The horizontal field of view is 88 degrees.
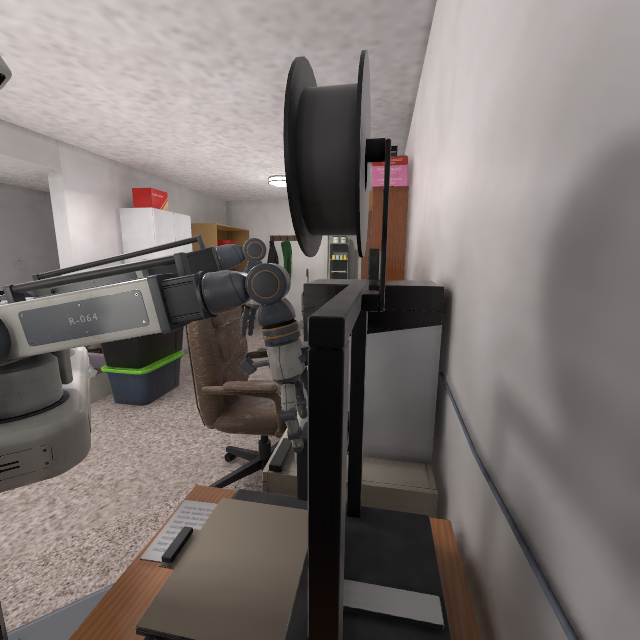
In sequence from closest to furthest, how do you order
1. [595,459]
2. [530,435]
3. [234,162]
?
[595,459]
[530,435]
[234,162]

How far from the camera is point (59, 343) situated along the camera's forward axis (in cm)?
51.1

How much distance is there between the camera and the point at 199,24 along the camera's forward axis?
5.037ft

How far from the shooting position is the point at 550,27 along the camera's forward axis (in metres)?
0.380

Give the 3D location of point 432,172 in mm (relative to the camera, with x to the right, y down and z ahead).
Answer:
(441, -578, 1302)

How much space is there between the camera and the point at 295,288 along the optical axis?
21.033 feet

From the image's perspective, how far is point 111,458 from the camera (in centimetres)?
215.7

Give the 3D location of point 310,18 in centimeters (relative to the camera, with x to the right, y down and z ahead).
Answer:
(-4.3, -135.3, 149.2)

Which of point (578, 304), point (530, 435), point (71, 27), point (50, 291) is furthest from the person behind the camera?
point (71, 27)

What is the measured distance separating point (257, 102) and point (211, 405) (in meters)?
2.045

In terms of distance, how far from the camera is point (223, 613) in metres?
0.419

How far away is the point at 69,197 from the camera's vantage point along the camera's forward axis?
3203mm

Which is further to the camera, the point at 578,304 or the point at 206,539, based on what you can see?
the point at 206,539

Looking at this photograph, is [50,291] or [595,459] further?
[50,291]

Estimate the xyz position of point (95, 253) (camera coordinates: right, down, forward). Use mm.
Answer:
(-2376, -704, 3519)

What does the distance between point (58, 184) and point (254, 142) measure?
190.2 centimetres

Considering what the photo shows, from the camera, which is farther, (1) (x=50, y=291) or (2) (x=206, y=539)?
(1) (x=50, y=291)

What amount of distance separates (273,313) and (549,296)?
353 mm

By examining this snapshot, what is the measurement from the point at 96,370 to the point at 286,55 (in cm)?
304.4

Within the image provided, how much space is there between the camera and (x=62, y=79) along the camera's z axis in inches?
79.59

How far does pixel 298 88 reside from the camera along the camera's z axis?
0.308m

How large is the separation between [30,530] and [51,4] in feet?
7.775

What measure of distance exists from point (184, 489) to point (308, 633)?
1.911 m
